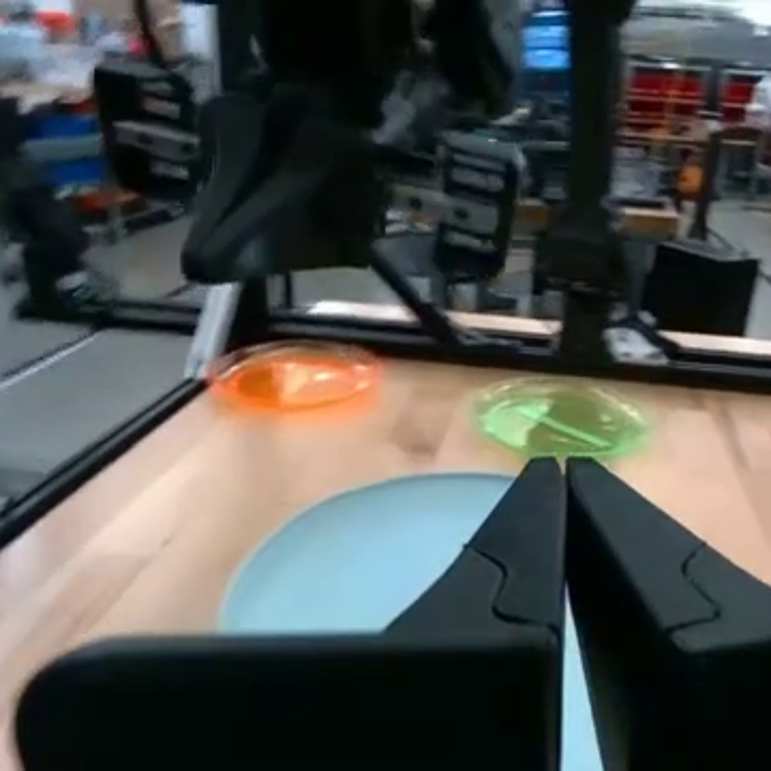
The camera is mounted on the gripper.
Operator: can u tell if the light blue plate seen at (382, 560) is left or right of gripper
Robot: left
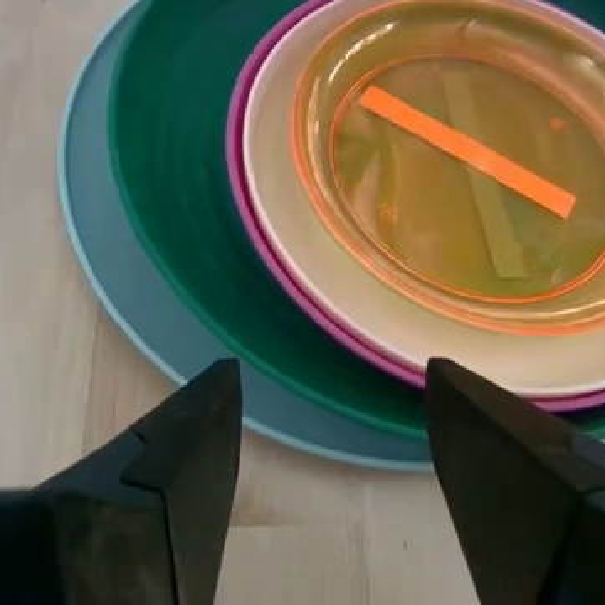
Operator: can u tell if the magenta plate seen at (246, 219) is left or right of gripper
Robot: left
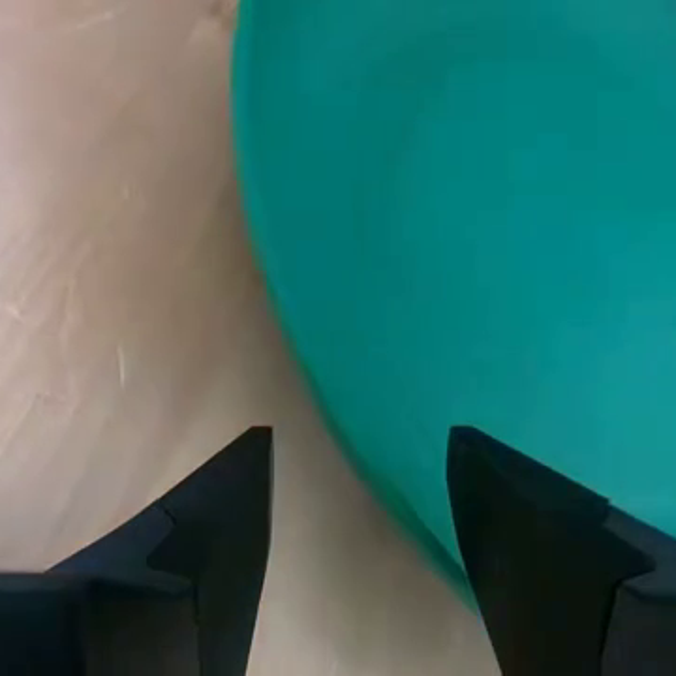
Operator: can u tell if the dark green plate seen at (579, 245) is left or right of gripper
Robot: right
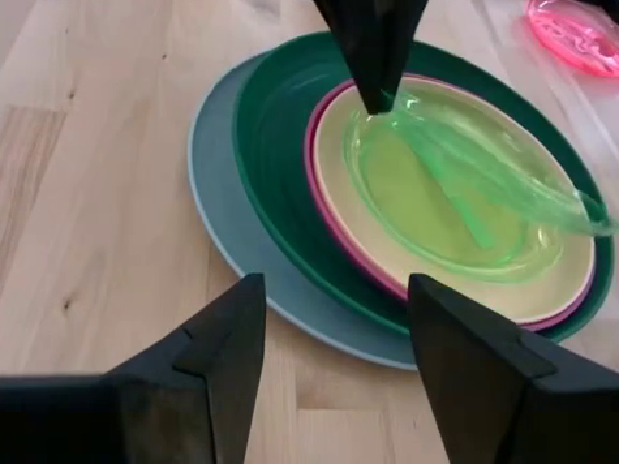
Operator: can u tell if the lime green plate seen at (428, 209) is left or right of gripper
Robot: right
